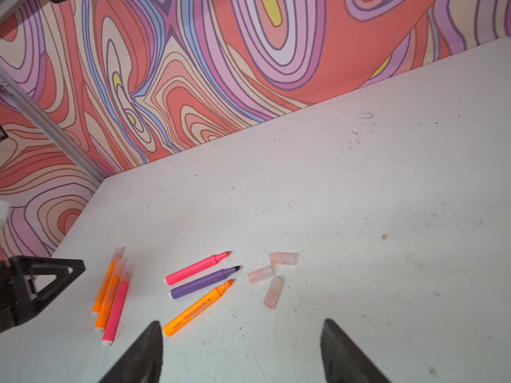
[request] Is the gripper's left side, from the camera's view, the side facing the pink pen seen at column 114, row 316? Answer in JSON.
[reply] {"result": "yes"}
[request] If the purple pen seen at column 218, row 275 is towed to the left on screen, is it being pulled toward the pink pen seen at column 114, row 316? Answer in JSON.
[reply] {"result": "yes"}
